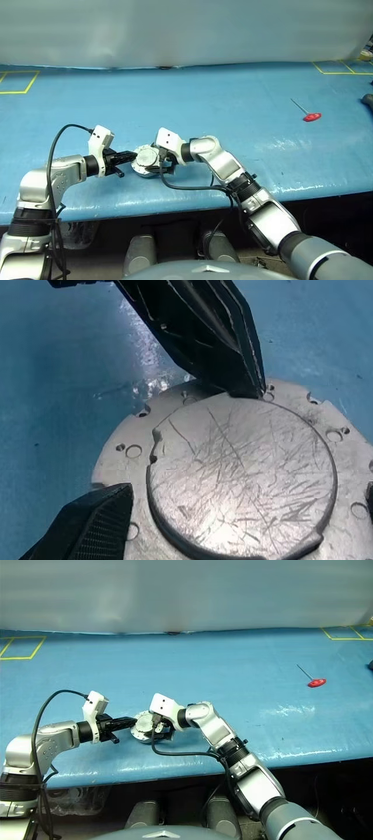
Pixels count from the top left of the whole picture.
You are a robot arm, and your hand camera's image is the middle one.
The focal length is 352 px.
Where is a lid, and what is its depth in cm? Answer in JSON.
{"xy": [242, 475], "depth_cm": 10.1}
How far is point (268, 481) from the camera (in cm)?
10.0
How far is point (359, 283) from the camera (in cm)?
24.2
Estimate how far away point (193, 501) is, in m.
0.097
